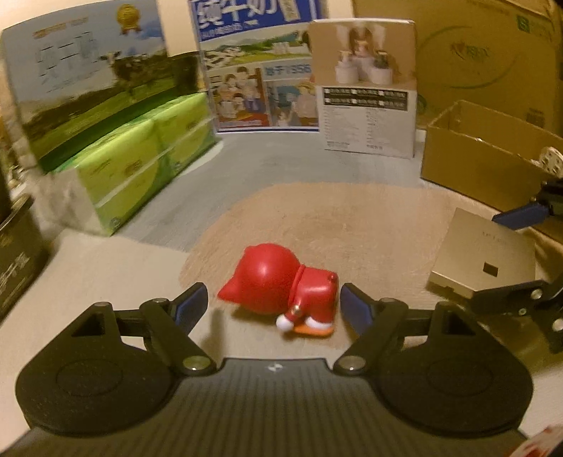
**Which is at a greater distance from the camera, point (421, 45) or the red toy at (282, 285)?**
Point (421, 45), I'd say.

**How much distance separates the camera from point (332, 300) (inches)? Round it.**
5 inches from the camera.

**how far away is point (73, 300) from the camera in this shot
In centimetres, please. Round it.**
Its depth is about 19 centimetres.

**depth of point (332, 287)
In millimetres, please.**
I'd say 137 millimetres.

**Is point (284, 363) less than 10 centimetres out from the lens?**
yes

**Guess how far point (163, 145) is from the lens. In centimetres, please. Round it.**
Depth: 31 centimetres.

